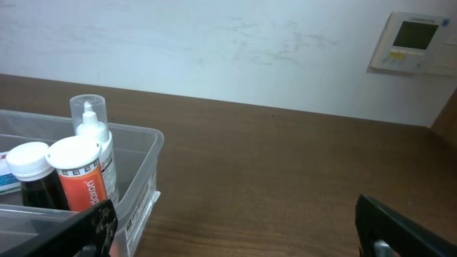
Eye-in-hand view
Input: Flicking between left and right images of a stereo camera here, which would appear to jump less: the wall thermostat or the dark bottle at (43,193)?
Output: the wall thermostat
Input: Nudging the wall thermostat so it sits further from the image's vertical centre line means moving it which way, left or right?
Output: right
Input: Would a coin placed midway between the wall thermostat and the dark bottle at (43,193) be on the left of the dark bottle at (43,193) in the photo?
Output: no
